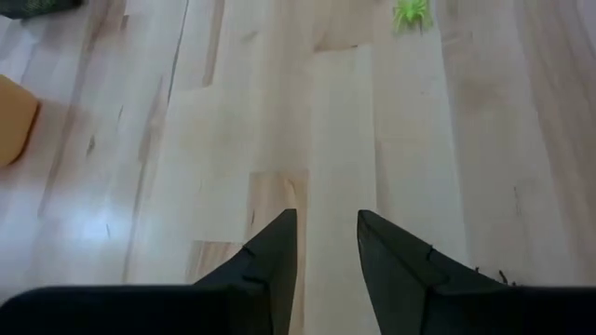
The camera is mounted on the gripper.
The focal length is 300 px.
- pixel (18,132) depth value: 303mm
- pixel (432,93) depth value: 190mm
- pixel (1,237) depth value: 282mm
